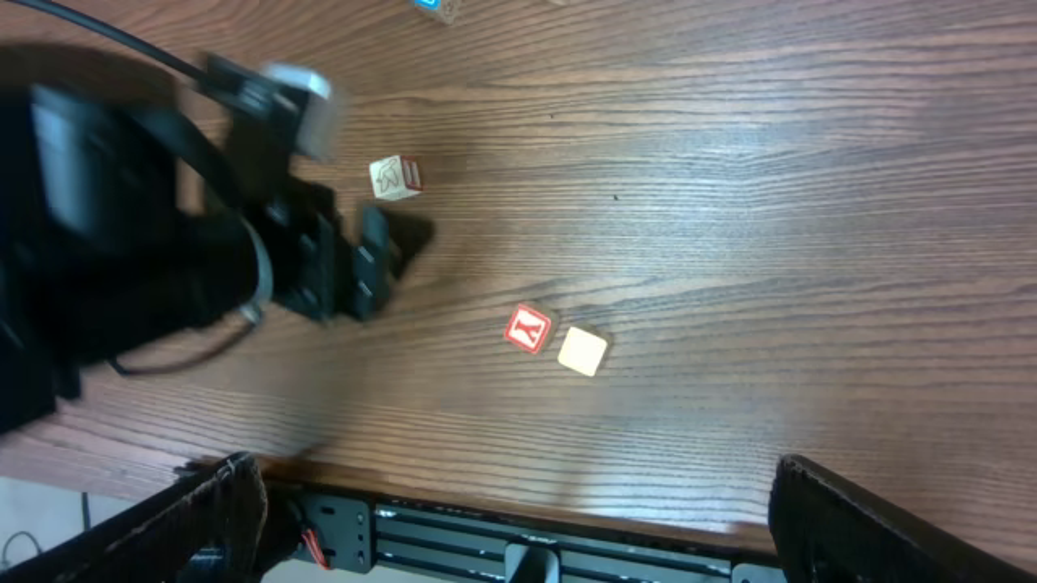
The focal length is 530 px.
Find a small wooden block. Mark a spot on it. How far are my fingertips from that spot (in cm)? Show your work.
Where the fingertips would meet: at (512, 482), depth ≈ 9.5 cm
Small wooden block: at (585, 347), depth ≈ 39.3 cm
Ahead = object depth - fingertip depth = 39.3 - 9.5 = 29.8 cm
Right of the fingertips ≈ 5.4 cm
Down from the fingertips ≈ 0.9 cm
Straight-line distance = √(ahead² + right² + down²) = √(29.8² + 5.4² + 0.9²) = 30.3 cm
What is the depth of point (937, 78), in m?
0.34
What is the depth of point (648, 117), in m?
0.40
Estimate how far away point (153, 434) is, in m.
0.59
